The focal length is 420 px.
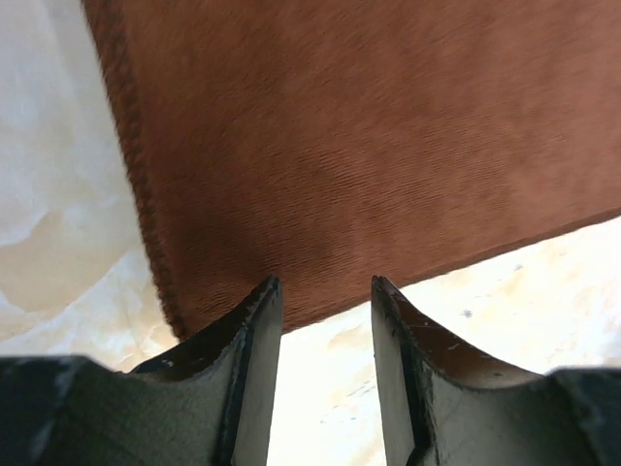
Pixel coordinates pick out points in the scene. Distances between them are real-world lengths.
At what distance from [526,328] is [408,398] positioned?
0.758ft

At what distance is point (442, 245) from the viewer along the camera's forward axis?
0.198 m

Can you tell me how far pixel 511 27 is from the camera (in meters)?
0.163

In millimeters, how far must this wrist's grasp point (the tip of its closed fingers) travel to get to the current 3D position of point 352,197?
38

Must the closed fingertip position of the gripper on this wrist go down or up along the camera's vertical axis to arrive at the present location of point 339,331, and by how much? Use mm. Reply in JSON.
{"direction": "down", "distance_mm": 26}

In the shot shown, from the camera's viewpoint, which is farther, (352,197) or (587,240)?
(587,240)

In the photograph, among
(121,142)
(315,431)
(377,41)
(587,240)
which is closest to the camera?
(121,142)

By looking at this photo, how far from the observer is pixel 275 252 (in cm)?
15.9

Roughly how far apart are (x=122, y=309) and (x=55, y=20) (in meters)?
0.086

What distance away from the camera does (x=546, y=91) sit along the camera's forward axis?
0.184 metres

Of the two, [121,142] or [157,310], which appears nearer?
[121,142]

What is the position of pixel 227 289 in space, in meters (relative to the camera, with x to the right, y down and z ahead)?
(-0.030, 0.021, 0.156)

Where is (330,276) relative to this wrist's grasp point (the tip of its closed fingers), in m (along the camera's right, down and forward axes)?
(0.003, -0.001, 0.026)

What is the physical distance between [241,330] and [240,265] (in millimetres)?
60

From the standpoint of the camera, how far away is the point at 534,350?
289 millimetres

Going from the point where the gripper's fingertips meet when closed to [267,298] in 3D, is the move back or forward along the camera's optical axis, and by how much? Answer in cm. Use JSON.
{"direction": "back", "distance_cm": 2.8}

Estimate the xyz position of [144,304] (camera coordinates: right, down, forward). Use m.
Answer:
(-0.057, 0.024, 0.145)

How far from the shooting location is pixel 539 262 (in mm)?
246

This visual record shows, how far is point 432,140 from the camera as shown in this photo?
16.9 cm

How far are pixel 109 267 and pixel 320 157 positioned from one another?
79 millimetres

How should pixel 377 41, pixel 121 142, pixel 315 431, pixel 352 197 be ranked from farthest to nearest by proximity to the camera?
1. pixel 315 431
2. pixel 352 197
3. pixel 377 41
4. pixel 121 142

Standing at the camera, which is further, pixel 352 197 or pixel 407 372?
pixel 352 197

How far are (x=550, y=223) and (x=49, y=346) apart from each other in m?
0.240

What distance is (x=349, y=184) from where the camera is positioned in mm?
161

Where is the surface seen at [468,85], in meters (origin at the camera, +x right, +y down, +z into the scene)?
(0.063, -0.059, 0.165)

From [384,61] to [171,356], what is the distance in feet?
0.388

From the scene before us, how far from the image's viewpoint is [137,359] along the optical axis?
0.152 m
